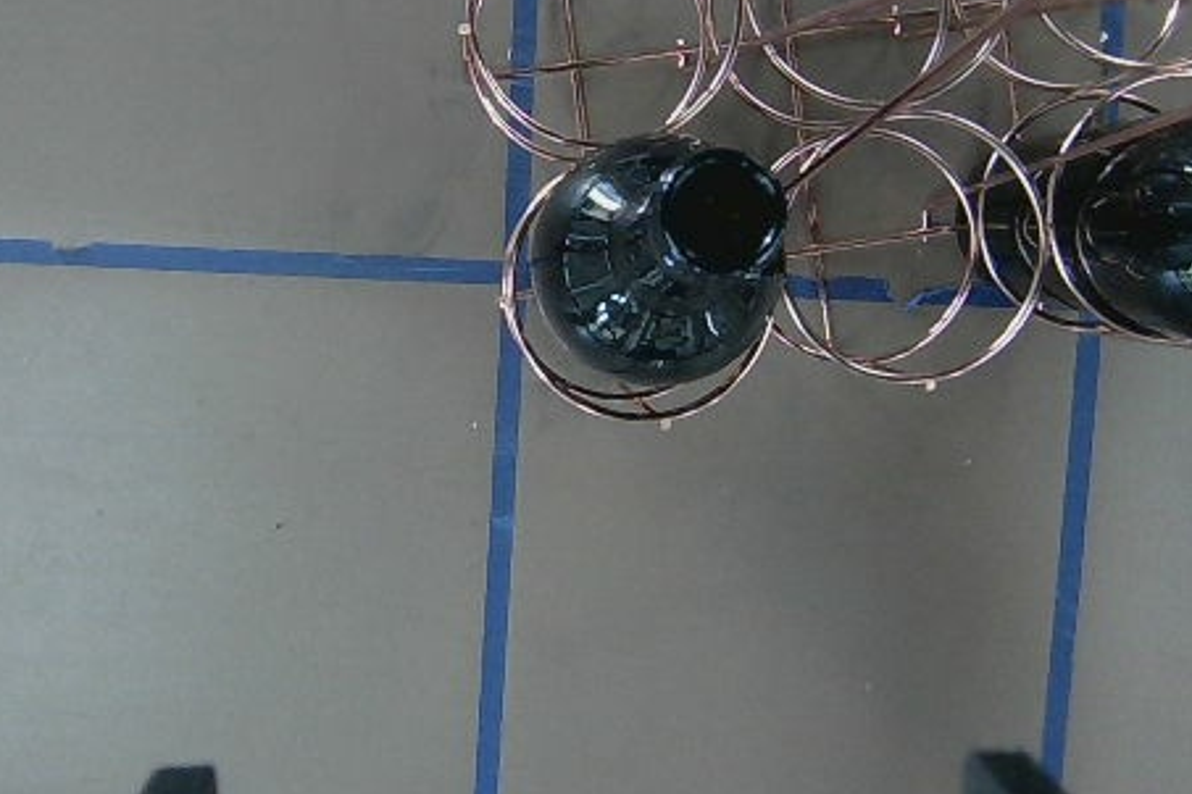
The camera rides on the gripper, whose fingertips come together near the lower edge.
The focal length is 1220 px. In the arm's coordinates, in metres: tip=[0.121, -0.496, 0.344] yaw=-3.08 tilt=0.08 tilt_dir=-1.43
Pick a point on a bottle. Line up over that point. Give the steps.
Bottle: pixel (659, 237)
Going straight down, the gripper lands at: (531, 464)
Offset right in the image ~ 0.022 m
Offset up in the image ~ 0.077 m
Image right, in the arm's axes = (cos(yaw), sin(yaw)) = (cos(-3.08), sin(-3.08)) = (-0.998, -0.062)
Image up, in the arm's axes = (-sin(yaw), cos(yaw)) = (0.062, -0.998)
Move = offset right * image right + offset up * image up = 0.022 * (-0.998, -0.062) + 0.077 * (0.062, -0.998) = (-0.017, -0.078) m
Goal = tip + move = (0.121, -0.496) + (-0.017, -0.078) = (0.104, -0.574) m
Length of the move = sqrt((-0.017)**2 + (-0.078)**2) = 0.080 m
Lined up to begin with (within 0.02 m)? 0.080 >= 0.02, so no
